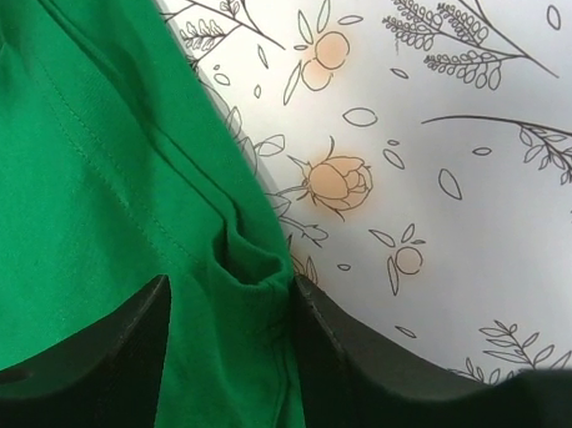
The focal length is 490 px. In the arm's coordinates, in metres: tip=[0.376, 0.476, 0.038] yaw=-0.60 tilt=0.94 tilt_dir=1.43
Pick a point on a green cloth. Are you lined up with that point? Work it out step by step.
Green cloth: pixel (88, 175)
Spot straight below the gripper: (229, 286)
Offset right in the image ≈ -0.045 m
Offset up in the image ≈ 0.034 m
Image right, in the arm's axes = (cos(yaw), sin(yaw)) = (cos(-0.60), sin(-0.60)) = (0.825, -0.565)
Image up, in the arm's axes = (-sin(yaw), cos(yaw)) = (0.565, 0.825)
Move = offset right × image right + offset up × image up = -0.045 × (0.825, -0.565) + 0.034 × (0.565, 0.825) = (-0.018, 0.053) m
New position = tip + move = (0.376, 0.476) + (-0.018, 0.053) = (0.358, 0.529) m
Length of the move = √((-0.018)² + 0.053²) = 0.056 m
Lined up (within 0.02 m)? 0.056 ≥ 0.02, so no
